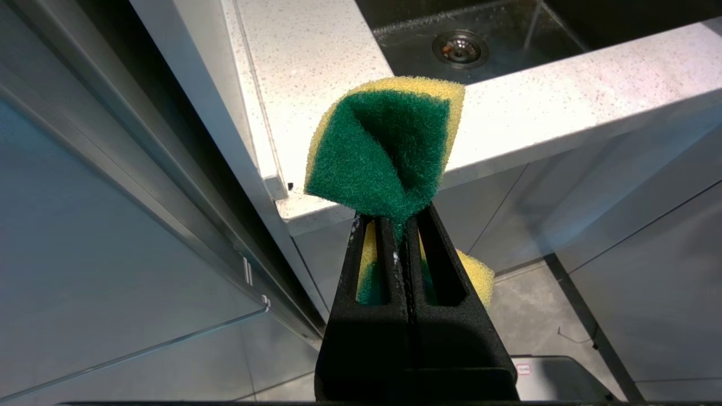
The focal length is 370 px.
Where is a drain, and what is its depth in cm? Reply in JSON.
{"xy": [459, 47], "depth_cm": 78.0}
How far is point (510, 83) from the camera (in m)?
0.41
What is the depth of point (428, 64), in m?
0.76
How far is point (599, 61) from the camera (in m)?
0.43
